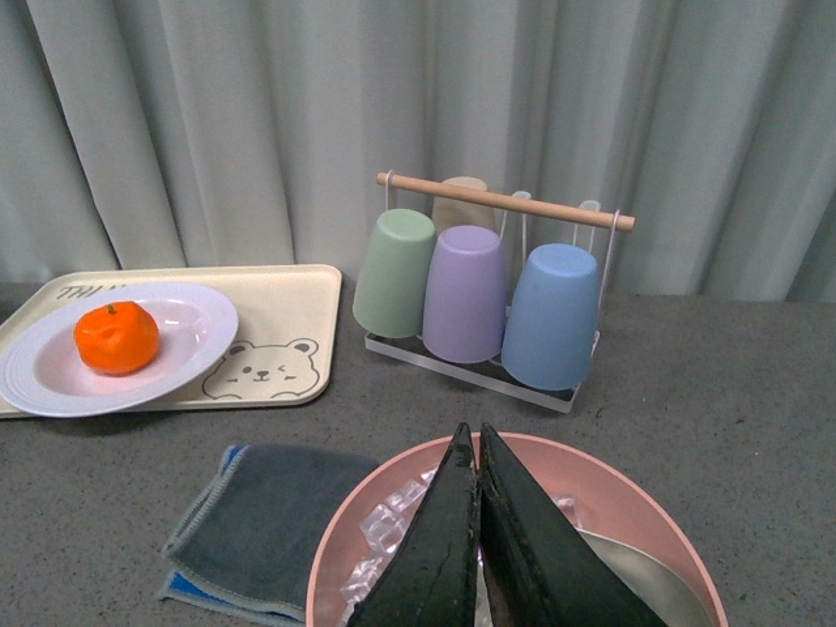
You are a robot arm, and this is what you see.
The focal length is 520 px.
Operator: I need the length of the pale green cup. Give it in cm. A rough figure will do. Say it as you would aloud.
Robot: Twelve centimetres.
